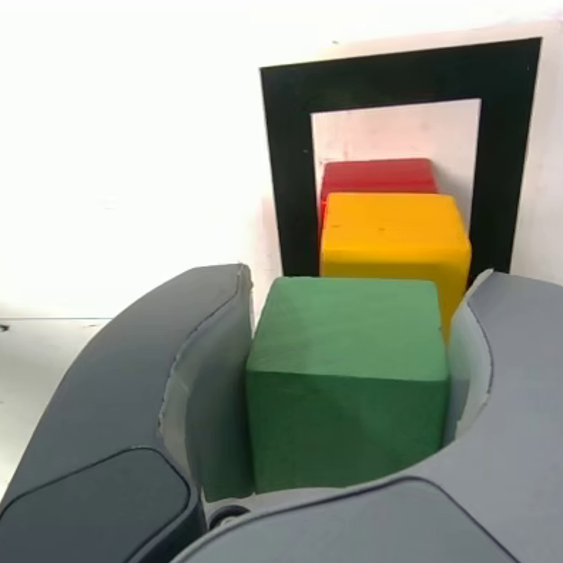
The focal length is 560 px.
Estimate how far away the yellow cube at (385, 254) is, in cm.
14.5
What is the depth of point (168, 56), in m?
0.208
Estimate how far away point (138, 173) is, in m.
0.237
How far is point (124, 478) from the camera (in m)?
0.071
